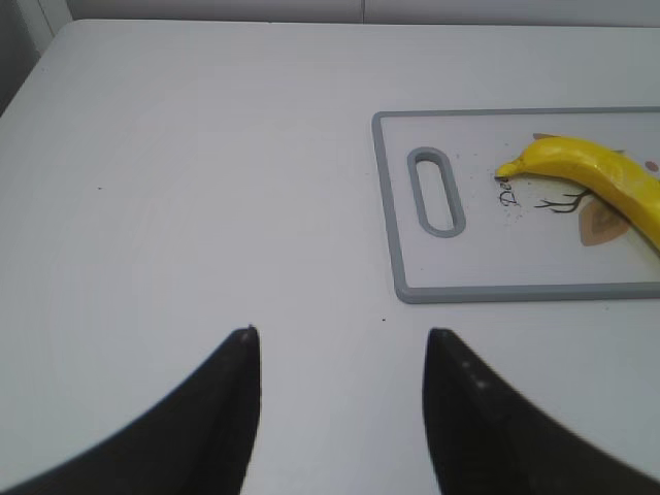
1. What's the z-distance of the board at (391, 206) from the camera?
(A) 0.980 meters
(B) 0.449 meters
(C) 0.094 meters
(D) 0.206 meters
(B) 0.449 meters
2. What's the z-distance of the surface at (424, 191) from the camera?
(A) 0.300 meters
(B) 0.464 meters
(B) 0.464 meters
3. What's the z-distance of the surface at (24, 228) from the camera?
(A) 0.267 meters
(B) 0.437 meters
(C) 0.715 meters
(B) 0.437 meters
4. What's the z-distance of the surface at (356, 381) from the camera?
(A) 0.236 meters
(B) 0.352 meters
(B) 0.352 meters
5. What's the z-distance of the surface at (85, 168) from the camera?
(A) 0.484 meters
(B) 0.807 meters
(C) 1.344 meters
(A) 0.484 meters
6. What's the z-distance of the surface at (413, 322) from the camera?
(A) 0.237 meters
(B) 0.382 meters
(B) 0.382 meters
